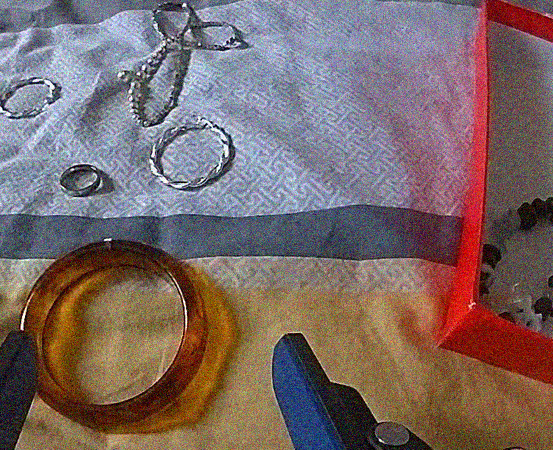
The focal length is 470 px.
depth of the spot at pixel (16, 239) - 191 millimetres
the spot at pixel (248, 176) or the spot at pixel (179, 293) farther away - the spot at pixel (248, 176)
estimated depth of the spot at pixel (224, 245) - 193 millimetres
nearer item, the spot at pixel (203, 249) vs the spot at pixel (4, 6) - the spot at pixel (203, 249)
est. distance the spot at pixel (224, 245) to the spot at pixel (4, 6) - 317 millimetres
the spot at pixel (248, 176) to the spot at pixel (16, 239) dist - 112 millimetres
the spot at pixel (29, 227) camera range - 195 millimetres
